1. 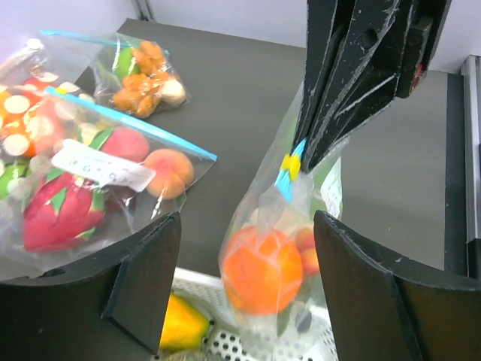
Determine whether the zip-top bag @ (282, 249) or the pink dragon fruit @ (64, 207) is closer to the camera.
The zip-top bag.
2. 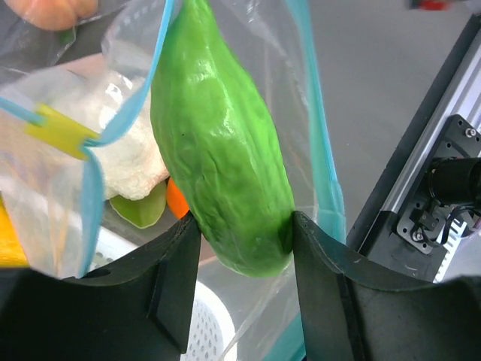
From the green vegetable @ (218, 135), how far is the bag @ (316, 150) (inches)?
11.0 inches.
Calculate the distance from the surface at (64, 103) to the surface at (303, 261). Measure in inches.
7.2 inches.
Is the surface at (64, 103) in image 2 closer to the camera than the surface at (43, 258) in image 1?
Yep.
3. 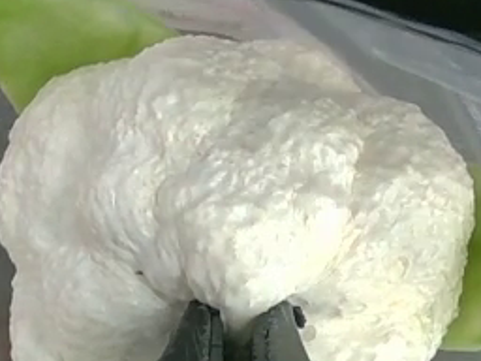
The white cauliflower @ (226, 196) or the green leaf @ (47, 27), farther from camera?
The green leaf.
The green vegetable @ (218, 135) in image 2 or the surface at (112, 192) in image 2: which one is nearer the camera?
The green vegetable @ (218, 135) in image 2.
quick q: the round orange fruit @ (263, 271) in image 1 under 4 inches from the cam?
Nope.
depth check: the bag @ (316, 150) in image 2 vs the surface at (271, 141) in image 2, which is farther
The bag @ (316, 150) in image 2.
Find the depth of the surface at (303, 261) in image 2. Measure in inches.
4.5 inches.
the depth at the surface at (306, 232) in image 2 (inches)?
4.5 inches.
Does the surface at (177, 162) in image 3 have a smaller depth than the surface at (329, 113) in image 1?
Yep.
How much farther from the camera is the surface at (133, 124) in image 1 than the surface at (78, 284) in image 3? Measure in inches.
11.7 inches.
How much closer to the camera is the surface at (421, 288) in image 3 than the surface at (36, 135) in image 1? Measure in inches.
9.9 inches.
